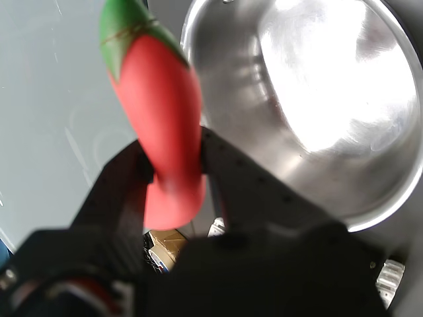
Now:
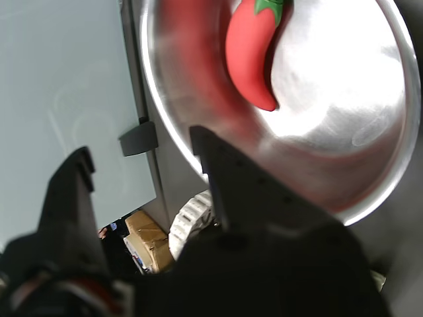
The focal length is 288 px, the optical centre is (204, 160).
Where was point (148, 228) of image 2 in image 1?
[173, 238]
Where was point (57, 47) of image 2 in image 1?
[78, 69]
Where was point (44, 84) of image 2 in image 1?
[69, 106]
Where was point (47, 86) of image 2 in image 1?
[71, 108]
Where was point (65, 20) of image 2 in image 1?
[84, 41]
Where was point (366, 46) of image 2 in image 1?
[380, 63]
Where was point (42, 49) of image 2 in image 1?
[64, 71]
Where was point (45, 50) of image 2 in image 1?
[67, 72]
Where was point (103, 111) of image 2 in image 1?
[128, 129]
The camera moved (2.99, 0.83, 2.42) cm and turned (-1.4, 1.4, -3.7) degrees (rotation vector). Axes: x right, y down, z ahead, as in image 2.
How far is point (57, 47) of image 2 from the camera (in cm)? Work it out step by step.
In image 1: (78, 69)
Lens distortion: too large to triangulate
Depth by eye ≈ 35.9 cm
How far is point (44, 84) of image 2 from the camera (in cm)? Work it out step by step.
In image 1: (69, 106)
Lens distortion: too large to triangulate
Depth by eye ≈ 36.4 cm
